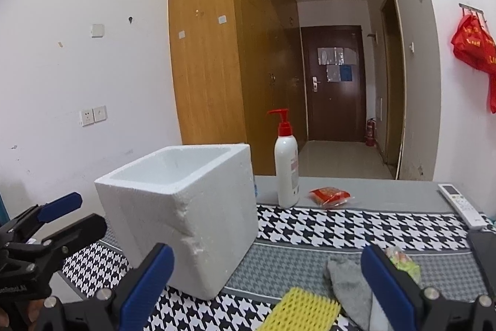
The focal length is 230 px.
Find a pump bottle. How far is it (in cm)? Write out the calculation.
Position in the image: (287, 169)
Edges: (274, 159), (298, 156)
Apparent span = sqrt((298 - 274)**2 + (159 - 156)**2) = 24 px
Actual span ~ 4.9 cm
Depth = focal length * actual span / apparent span = 230 * 4.9 / 24 = 47.0 cm
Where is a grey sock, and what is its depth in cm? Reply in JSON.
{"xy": [354, 295], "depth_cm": 23.9}
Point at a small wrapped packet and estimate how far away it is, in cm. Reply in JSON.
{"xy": [405, 262], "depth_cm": 24.1}
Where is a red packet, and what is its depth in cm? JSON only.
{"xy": [328, 195], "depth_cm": 45.5}
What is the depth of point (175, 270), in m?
0.251
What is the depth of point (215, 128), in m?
1.608
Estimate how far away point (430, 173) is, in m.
1.180
